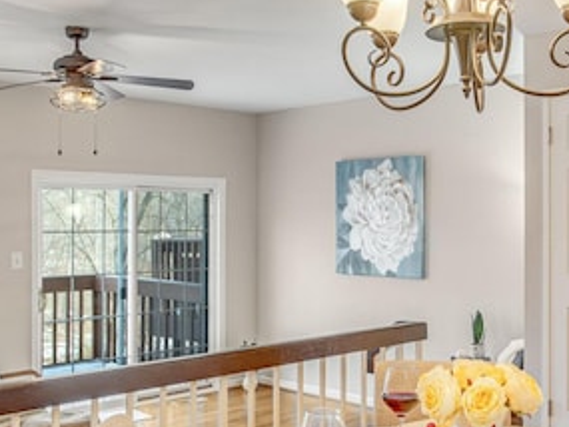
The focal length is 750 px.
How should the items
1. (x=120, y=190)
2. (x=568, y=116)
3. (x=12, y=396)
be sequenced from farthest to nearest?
(x=120, y=190), (x=568, y=116), (x=12, y=396)

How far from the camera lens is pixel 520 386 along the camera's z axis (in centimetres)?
133

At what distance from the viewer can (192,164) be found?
22.5ft

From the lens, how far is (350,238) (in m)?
6.25

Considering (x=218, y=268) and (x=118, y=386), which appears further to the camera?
(x=218, y=268)

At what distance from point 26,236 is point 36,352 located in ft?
2.87

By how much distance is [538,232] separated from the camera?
394cm

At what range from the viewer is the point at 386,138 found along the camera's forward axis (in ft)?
19.8

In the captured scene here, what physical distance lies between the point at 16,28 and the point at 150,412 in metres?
3.11

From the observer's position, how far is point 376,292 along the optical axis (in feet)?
19.9

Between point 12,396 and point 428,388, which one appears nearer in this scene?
point 428,388

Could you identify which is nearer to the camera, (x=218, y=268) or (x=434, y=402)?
(x=434, y=402)

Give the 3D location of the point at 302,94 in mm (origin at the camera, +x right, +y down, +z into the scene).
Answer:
(163, -935, 6168)

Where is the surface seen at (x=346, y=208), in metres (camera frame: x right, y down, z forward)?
(0.52, -0.04, 6.29)

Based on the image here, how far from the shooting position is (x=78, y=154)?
20.4 feet

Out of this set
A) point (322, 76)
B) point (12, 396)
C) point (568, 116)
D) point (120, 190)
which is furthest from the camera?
point (120, 190)

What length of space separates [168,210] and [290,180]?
1.10 meters

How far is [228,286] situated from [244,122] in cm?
152

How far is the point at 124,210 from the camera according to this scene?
6.59 m

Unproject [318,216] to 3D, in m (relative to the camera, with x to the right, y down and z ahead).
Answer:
(0.31, 0.03, 6.64)

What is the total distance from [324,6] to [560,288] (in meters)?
1.87

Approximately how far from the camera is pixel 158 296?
6.76 meters

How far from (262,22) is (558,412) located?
258 centimetres
